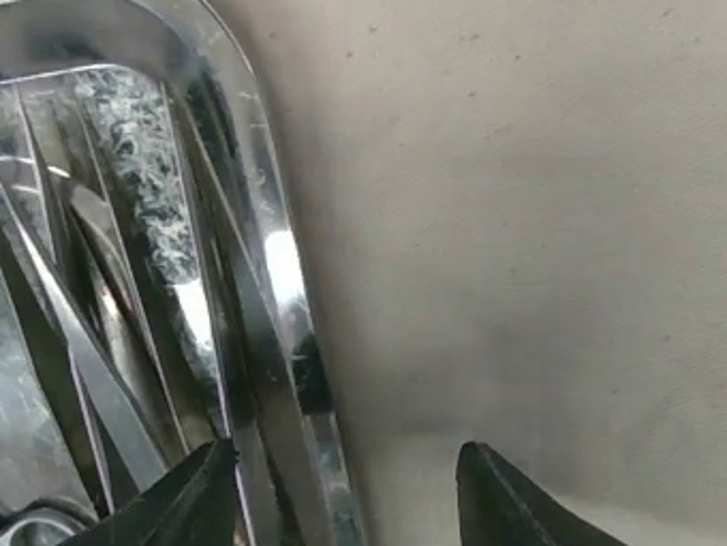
- What is the distance between the camera and pixel 18,264?
- 6.3 inches.
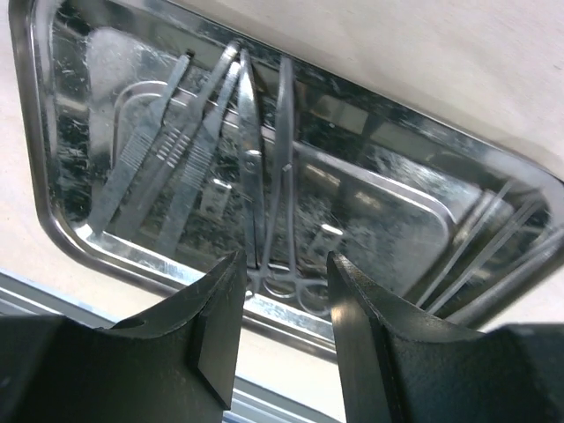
- What is the distance between the camera and pixel 363,189?
- 6.2 inches.
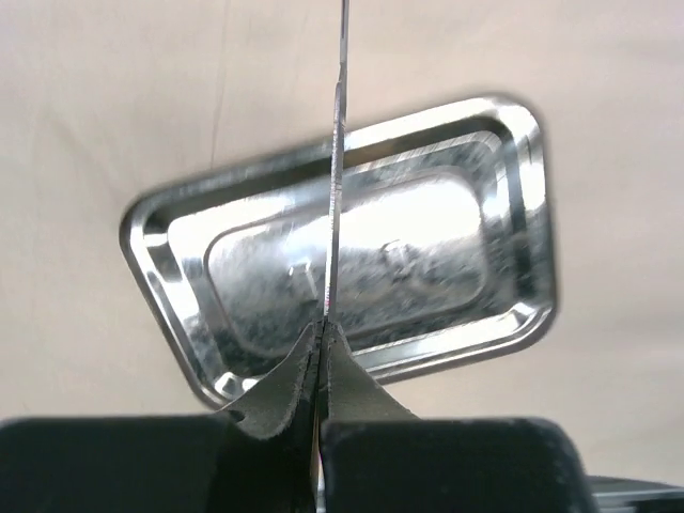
- What is the distance between the camera and pixel 93,159?
- 8.8 inches.
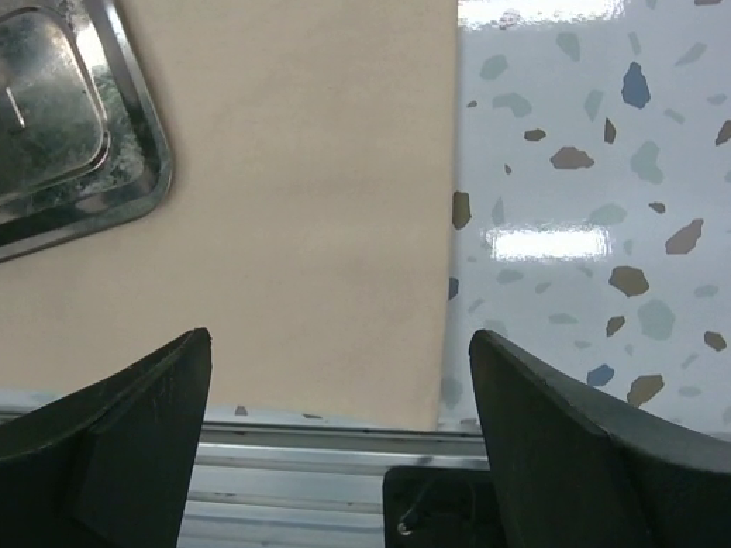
- What is the distance between the camera and pixel 641,364?
- 12.4 inches.
